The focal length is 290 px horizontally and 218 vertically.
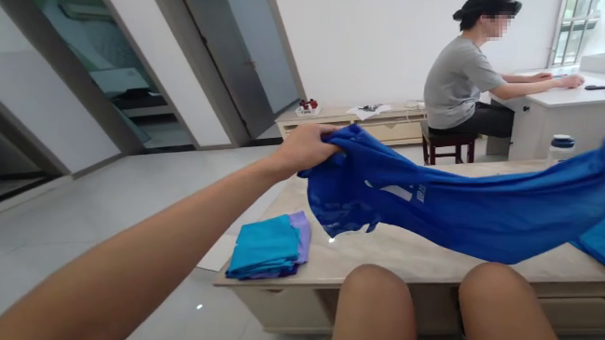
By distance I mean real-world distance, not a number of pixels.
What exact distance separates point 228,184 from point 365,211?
321mm

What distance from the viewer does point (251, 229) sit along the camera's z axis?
0.910m

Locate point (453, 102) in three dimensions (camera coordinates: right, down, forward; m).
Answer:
(0.787, -0.476, 1.390)

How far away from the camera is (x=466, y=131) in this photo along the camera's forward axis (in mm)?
1425

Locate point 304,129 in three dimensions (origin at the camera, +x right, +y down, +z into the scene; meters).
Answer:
(0.005, -0.078, 0.431)

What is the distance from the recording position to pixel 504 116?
137.5 cm

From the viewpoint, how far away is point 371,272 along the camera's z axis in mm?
477

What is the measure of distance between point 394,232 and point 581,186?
54.2cm

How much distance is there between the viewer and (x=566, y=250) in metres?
0.584

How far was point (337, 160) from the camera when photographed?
437 millimetres

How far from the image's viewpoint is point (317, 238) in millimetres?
887

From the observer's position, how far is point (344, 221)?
0.620 meters

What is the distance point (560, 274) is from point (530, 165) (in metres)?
0.885

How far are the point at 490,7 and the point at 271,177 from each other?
4.881ft

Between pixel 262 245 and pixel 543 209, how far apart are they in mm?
670

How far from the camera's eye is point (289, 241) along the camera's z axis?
2.748ft

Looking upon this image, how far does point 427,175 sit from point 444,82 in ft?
3.923

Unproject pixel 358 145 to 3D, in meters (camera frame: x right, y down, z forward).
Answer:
(0.082, -0.048, 0.418)
